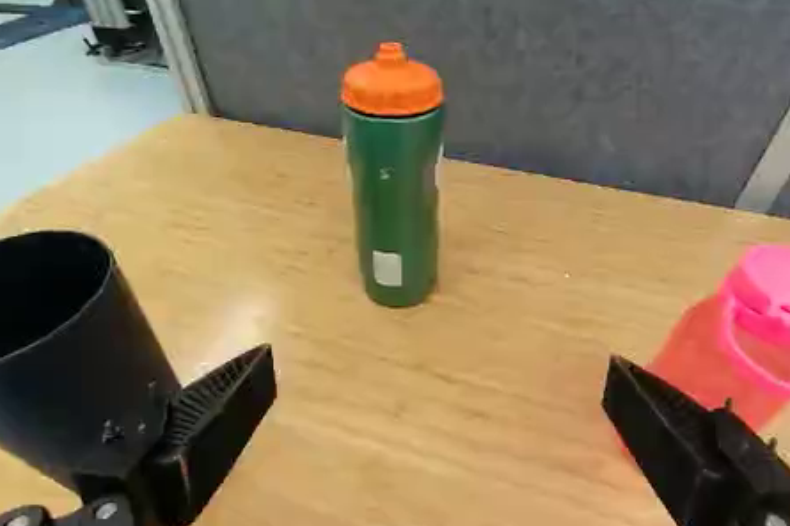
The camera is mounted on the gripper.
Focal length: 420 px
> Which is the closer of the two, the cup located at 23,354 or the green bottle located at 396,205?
The cup
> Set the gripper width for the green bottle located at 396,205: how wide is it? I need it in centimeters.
Approx. 7 cm
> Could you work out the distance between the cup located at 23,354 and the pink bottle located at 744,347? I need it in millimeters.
Approx. 313 mm
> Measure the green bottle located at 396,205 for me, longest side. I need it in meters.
Approx. 0.22 m
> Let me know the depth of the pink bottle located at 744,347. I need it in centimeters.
Approx. 20 cm
